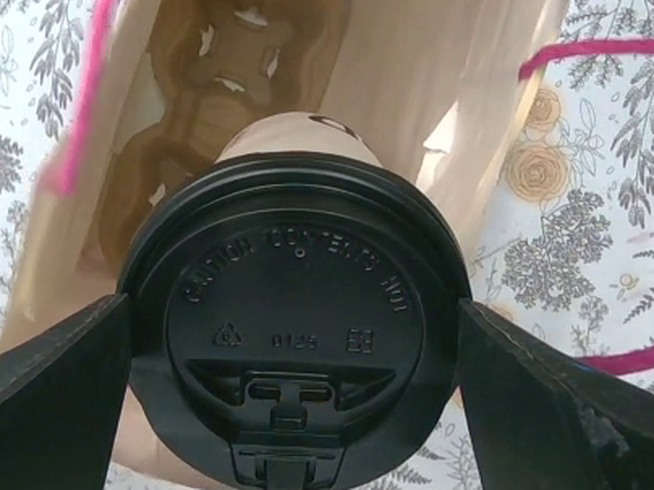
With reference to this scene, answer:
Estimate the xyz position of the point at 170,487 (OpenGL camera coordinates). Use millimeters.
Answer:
(-111, -173, -448)

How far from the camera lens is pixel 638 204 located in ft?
1.369

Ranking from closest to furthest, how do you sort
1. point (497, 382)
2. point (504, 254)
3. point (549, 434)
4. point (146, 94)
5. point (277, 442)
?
1. point (549, 434)
2. point (497, 382)
3. point (277, 442)
4. point (146, 94)
5. point (504, 254)

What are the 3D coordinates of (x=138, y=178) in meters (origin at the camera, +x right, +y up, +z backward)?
(-0.125, 0.044, -0.416)

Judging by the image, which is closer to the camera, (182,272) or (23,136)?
(182,272)

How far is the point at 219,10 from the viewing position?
1.359ft

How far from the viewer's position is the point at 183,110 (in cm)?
41.4

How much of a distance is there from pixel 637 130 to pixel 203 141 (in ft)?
0.932

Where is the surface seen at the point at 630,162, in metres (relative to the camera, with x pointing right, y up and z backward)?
(0.196, 0.054, -0.417)

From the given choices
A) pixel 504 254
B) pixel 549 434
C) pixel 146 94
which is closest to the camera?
pixel 549 434

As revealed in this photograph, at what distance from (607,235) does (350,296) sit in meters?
0.329

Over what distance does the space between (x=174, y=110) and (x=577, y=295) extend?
0.951 ft

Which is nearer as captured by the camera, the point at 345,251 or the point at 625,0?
the point at 345,251

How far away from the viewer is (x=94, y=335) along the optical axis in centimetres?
11.9

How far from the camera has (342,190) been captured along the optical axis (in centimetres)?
13.8

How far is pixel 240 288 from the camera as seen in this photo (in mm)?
141

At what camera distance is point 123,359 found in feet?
0.455

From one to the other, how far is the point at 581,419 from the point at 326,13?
0.353m

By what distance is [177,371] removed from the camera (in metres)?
0.150

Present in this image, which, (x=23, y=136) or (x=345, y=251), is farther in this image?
(x=23, y=136)

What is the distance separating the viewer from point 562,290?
423 millimetres

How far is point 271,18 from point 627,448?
0.391m
